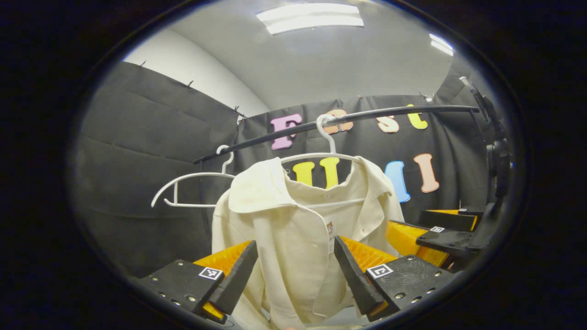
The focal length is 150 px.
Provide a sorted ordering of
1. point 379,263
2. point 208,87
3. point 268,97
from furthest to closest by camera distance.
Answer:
point 268,97 > point 208,87 > point 379,263

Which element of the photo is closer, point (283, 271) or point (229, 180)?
point (283, 271)

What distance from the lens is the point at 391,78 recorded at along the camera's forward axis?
1600mm

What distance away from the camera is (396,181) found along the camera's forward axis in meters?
0.71

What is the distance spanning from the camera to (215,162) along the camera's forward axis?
3.368 ft

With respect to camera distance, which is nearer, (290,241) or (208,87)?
(290,241)

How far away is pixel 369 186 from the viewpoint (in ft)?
0.84

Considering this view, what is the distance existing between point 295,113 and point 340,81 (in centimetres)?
151.4

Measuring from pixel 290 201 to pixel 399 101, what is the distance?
1245 mm

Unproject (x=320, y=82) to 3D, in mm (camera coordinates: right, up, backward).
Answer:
(468, 1589, -2057)

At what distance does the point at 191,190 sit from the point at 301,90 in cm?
239.0

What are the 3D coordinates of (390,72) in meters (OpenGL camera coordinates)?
(1.587, 1.714, -1.475)

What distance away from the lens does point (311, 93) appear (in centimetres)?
234.1

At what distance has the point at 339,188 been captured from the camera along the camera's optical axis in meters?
0.27

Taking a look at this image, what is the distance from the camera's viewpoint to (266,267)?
0.525ft

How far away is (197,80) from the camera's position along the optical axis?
1.04 metres

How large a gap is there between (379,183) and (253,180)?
0.731 ft

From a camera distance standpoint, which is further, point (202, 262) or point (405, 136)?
point (405, 136)

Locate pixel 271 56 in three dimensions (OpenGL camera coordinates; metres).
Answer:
(-0.293, 1.760, -1.514)

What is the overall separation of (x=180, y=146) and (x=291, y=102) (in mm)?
2329

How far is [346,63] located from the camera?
1586 mm

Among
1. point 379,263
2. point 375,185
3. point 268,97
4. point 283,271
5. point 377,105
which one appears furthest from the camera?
point 268,97

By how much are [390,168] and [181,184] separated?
4.209ft
